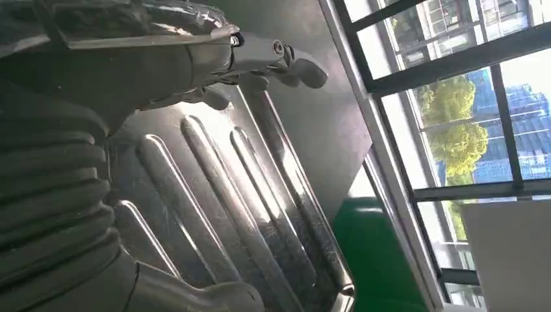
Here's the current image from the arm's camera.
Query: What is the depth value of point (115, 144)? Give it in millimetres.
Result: Point (115, 144) sits about 168 mm away.
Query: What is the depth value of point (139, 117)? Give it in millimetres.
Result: Point (139, 117) sits about 183 mm away.
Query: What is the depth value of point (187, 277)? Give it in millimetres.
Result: Point (187, 277) sits about 188 mm away.
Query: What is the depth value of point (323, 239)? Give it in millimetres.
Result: Point (323, 239) sits about 302 mm away.
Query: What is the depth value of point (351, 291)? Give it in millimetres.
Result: Point (351, 291) sits about 324 mm away.
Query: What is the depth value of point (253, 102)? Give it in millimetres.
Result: Point (253, 102) sits about 269 mm away.
